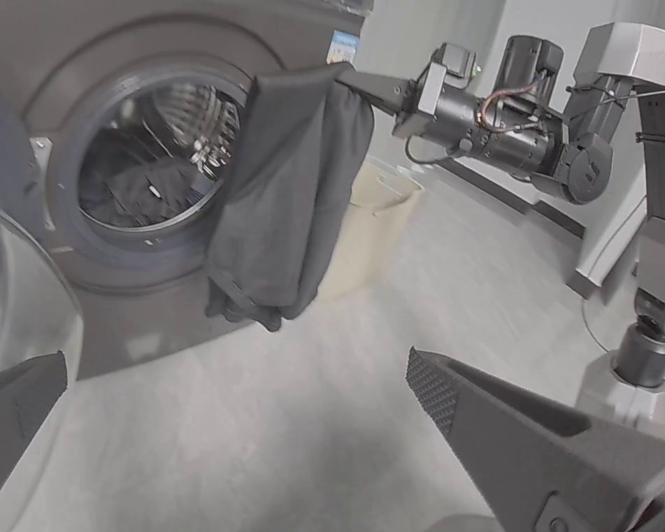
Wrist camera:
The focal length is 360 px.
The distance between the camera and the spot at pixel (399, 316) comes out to 1.2m.
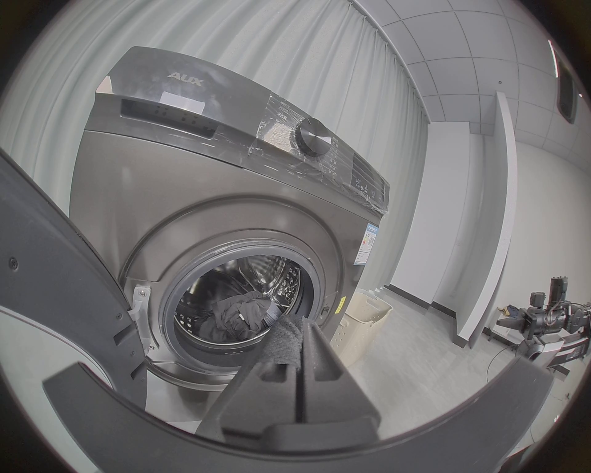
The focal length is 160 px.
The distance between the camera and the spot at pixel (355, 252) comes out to 0.4m.
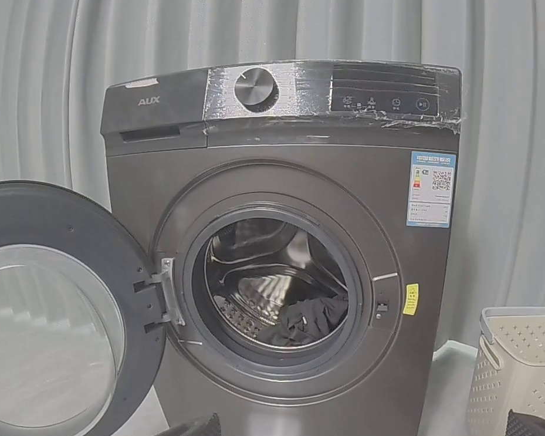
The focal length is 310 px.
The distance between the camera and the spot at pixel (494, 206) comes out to 0.9m.
